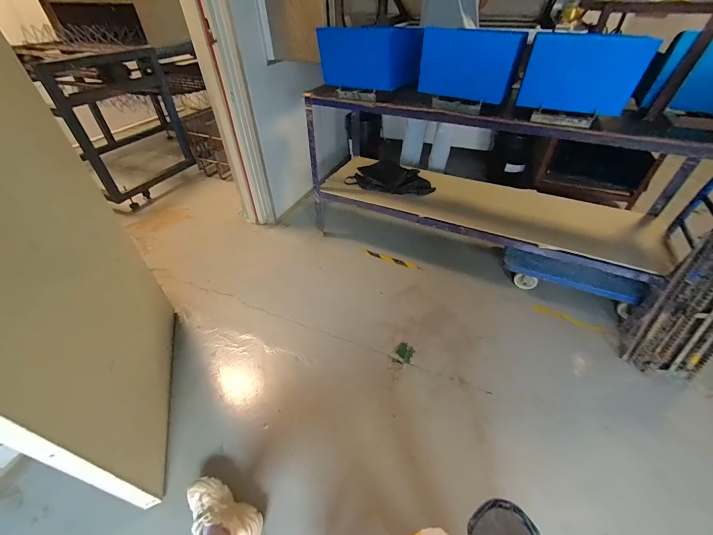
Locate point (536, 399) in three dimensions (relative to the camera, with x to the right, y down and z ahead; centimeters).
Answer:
(66.2, 48.3, 113.3)

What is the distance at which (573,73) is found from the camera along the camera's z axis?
37.38 inches

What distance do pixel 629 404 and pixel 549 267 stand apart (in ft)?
2.20

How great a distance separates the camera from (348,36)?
1137mm

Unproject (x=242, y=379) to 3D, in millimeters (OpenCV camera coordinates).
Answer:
(-461, 455, 1249)

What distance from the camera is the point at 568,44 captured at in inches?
36.42

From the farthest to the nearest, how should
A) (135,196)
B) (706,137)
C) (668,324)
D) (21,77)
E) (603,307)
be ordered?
1. (135,196)
2. (603,307)
3. (668,324)
4. (706,137)
5. (21,77)

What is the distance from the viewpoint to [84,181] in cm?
99.3

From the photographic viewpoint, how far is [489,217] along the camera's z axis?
1.73 m

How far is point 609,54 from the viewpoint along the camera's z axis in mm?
885

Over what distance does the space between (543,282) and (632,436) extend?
74.1 centimetres

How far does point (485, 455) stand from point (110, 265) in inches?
55.31

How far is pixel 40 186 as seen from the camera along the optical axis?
2.710 ft

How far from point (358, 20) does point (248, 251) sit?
70.54 inches

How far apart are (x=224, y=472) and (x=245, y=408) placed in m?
0.24

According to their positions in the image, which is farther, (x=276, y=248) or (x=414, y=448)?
(x=276, y=248)

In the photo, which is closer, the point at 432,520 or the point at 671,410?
the point at 432,520

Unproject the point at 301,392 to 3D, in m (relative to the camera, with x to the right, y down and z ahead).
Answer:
(-0.207, 0.466, 1.152)

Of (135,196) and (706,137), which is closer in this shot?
(706,137)

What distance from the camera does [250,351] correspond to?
1.33m

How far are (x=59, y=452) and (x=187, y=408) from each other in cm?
51.6

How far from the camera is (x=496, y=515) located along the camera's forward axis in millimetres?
581

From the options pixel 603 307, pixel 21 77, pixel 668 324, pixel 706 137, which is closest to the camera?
pixel 21 77
